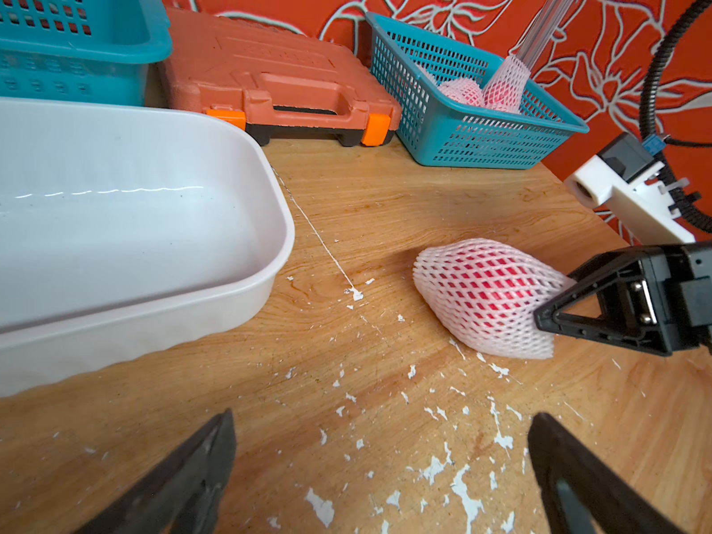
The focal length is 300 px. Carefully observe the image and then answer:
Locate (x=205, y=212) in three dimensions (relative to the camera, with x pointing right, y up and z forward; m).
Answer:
(-0.127, 0.044, 0.269)

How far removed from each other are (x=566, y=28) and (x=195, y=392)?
34.11 inches

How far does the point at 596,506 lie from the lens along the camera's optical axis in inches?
2.48

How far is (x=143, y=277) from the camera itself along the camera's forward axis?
0.223 metres

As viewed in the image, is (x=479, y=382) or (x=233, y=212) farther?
(x=233, y=212)

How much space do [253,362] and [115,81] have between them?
0.650 feet

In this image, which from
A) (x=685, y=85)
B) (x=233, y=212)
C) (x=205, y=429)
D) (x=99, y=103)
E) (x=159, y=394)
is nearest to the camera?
(x=205, y=429)

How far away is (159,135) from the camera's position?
9.42 inches

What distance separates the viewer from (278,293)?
24.4cm

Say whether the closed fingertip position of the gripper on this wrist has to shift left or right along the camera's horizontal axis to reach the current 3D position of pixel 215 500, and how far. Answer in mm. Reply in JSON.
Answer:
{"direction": "left", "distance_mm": 49}

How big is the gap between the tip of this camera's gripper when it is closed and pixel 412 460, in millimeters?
128

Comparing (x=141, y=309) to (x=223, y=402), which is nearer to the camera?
(x=141, y=309)

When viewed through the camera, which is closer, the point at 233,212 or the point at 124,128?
the point at 124,128

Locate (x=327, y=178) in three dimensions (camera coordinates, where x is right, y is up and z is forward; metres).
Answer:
(-0.032, 0.097, 0.351)

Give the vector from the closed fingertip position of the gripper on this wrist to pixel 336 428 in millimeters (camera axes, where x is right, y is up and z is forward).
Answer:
(-21, -50, 102)

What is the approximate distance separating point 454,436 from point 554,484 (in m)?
0.147

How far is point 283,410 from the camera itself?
19.7cm

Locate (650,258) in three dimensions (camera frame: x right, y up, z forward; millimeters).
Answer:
(188, 5, 174)

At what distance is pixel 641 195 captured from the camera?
7.46 inches

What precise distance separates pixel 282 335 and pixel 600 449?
0.912 feet

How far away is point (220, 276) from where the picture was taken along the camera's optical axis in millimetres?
238

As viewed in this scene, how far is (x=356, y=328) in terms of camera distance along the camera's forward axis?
245mm

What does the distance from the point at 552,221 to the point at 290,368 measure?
45.4cm

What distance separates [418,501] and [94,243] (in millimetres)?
271

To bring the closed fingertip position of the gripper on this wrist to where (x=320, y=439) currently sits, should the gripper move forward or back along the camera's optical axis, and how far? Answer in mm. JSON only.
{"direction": "forward", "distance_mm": 96}

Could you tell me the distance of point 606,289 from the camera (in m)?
0.210

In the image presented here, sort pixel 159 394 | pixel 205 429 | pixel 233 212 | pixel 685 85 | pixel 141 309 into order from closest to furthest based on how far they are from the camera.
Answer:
pixel 205 429, pixel 141 309, pixel 159 394, pixel 233 212, pixel 685 85
